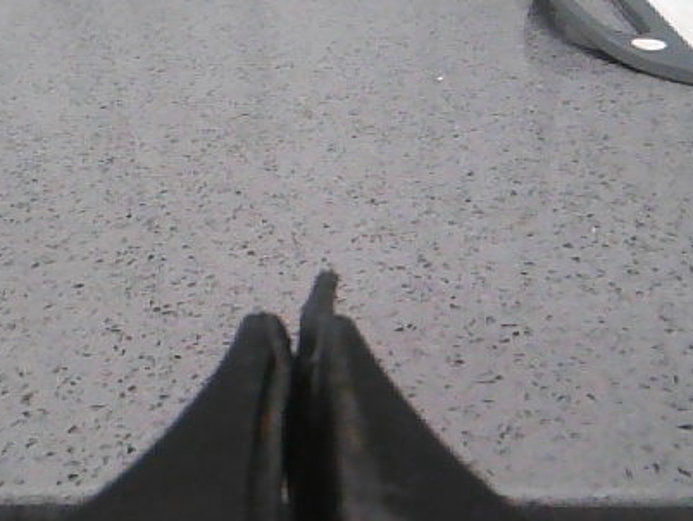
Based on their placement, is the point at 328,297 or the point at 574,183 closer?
the point at 328,297

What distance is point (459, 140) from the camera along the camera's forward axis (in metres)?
0.34

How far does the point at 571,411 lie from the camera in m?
0.21

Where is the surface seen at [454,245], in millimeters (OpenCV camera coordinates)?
(34, -5, 273)

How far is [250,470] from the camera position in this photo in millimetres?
80

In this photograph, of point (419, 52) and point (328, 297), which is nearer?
point (328, 297)

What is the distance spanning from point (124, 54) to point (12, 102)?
74 mm

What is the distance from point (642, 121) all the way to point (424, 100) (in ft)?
0.29

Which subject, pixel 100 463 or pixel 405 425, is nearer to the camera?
pixel 405 425

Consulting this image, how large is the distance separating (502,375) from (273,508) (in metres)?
0.14

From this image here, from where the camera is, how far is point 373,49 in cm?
43.2

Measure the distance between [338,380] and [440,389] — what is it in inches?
4.76

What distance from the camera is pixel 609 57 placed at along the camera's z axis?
1.330 feet

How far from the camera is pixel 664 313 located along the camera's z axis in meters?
0.24

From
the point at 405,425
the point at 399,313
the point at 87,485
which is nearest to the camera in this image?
the point at 405,425

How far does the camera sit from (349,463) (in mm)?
84

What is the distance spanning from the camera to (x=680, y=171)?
309 mm

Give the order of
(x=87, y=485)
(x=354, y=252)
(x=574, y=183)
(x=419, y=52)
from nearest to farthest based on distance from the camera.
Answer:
(x=87, y=485) < (x=354, y=252) < (x=574, y=183) < (x=419, y=52)

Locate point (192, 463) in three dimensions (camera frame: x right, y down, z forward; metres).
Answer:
(-0.014, 0.019, 0.079)

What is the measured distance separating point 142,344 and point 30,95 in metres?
0.21

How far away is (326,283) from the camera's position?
242mm

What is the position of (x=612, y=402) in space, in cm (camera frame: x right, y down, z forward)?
(6.4, 3.4, 21.3)

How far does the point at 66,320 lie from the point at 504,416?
0.13 meters
